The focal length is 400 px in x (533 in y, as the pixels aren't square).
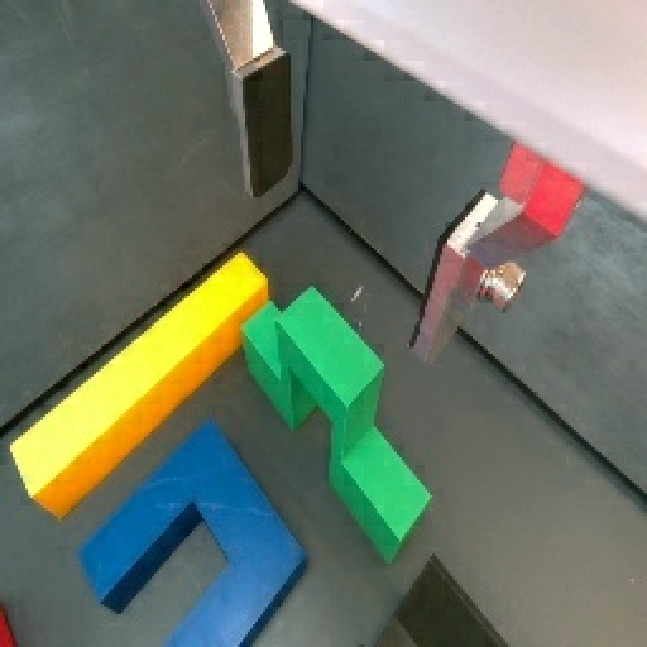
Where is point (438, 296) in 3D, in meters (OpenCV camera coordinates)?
(0.037, -0.007, 0.119)

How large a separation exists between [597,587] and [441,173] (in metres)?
0.266

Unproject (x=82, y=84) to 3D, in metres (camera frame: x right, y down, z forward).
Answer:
(-0.190, -0.147, 0.318)

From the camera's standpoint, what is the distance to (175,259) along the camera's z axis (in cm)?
36.6

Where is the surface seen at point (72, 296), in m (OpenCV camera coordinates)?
(-0.200, -0.018, 0.322)

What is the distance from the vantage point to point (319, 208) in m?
0.431

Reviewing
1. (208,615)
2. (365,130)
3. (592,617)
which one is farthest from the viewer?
(365,130)

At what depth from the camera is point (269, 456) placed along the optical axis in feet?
0.989

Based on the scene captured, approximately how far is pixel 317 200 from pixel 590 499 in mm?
319

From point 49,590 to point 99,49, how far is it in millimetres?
309

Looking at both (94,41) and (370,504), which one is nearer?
(370,504)

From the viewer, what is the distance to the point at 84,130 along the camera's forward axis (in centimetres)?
32.1

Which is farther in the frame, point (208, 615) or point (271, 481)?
point (271, 481)

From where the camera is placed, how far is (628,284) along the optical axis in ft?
0.948

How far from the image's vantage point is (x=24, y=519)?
27.7 centimetres

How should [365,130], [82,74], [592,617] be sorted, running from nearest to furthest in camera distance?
[592,617] < [82,74] < [365,130]

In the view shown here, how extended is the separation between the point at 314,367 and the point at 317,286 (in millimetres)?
165

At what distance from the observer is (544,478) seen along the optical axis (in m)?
0.295

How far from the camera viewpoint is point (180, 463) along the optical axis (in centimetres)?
26.6

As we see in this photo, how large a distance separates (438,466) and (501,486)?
0.154 feet

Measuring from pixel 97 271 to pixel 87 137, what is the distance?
0.082m

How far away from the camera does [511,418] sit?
1.043 feet

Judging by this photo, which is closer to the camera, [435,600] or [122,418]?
[435,600]
